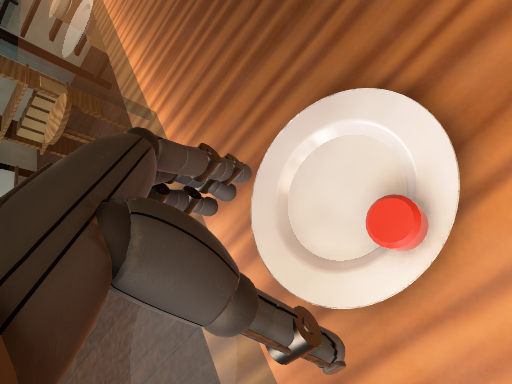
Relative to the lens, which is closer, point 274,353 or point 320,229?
point 274,353

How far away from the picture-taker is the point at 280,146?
1.298ft

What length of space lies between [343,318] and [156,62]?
26.16 inches

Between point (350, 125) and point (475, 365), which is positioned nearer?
point (475, 365)

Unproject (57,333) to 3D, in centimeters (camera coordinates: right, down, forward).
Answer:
(-3.4, 2.5, 5.8)

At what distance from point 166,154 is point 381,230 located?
0.198 meters

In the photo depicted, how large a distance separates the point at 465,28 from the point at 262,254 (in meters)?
0.294

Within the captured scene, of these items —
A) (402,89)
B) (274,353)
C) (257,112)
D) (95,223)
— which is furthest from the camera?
(257,112)

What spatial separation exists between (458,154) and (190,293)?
0.916 ft

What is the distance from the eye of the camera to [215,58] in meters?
0.578

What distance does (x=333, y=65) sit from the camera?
0.397 m

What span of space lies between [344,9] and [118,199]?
1.374ft

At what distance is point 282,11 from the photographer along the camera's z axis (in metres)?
0.487

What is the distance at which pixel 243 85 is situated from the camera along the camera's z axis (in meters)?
0.505

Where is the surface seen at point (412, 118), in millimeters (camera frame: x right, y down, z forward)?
(140, -66, 296)

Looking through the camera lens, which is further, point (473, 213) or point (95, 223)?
point (473, 213)

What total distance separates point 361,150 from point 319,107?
0.071m

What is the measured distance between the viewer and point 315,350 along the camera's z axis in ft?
0.366

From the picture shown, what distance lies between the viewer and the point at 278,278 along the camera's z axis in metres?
0.348

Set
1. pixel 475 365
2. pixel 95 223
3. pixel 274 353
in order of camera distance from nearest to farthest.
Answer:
pixel 95 223, pixel 274 353, pixel 475 365

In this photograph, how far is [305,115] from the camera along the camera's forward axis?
381 millimetres

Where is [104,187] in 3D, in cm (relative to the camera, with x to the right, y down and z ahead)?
(-3.7, -0.1, 8.1)

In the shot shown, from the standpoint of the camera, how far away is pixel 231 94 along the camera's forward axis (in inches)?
20.47
